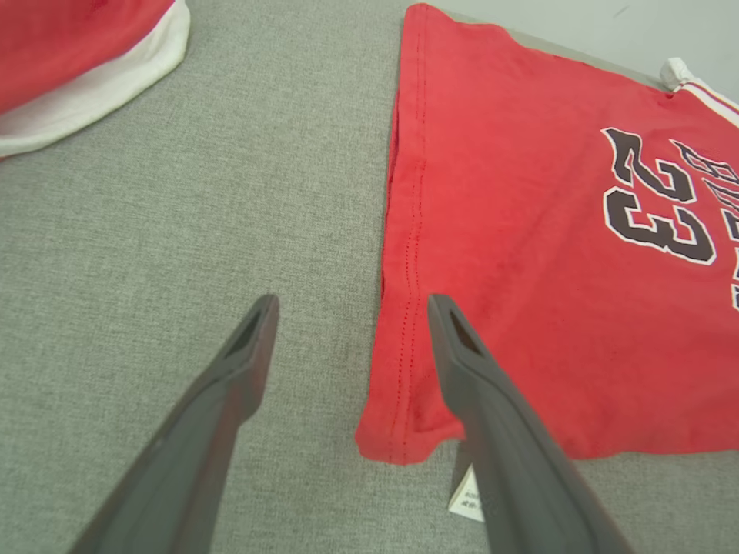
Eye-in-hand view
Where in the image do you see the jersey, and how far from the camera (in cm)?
550,270, 19.8 centimeters
